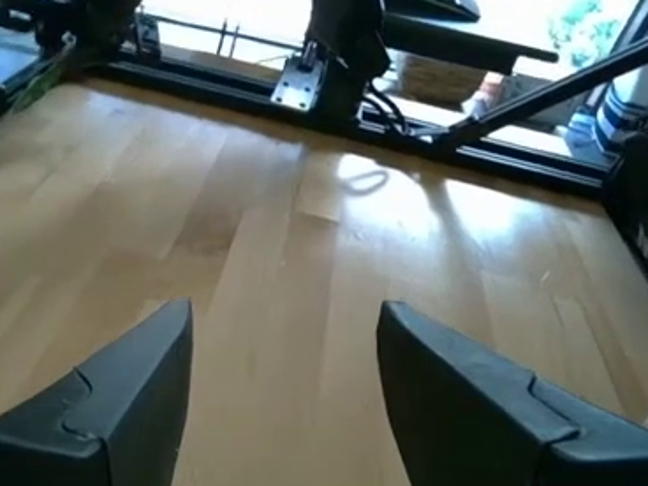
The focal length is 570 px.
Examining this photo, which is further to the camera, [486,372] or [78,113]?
[78,113]

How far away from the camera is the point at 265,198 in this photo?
58.4 centimetres

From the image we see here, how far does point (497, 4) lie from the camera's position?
1.24 meters

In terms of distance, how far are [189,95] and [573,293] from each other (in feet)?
1.61

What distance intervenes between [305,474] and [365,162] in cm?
42.2

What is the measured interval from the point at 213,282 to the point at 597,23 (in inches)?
149.63

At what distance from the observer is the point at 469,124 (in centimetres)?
73.4

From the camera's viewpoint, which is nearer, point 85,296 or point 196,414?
point 196,414

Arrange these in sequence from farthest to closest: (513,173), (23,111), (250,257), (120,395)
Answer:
(513,173)
(23,111)
(250,257)
(120,395)

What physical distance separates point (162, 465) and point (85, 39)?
54.6cm

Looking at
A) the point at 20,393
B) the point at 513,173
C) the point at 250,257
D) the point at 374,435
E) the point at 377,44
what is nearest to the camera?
the point at 20,393

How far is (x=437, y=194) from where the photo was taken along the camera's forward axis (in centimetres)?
68.4

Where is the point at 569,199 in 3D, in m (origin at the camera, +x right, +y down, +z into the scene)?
(0.299, -0.054, 0.758)

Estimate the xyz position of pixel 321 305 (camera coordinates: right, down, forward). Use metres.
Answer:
(-0.004, 0.052, 0.480)

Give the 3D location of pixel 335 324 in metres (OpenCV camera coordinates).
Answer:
(0.007, 0.066, 0.467)

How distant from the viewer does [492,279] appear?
57.7 cm

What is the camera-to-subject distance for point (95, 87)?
0.68 m

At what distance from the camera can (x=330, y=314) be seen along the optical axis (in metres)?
0.47

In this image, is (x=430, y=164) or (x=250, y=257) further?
(x=430, y=164)

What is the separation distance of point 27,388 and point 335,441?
0.662ft

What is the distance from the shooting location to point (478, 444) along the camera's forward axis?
74mm

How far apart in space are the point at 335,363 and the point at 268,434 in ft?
0.28

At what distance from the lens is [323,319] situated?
469 mm
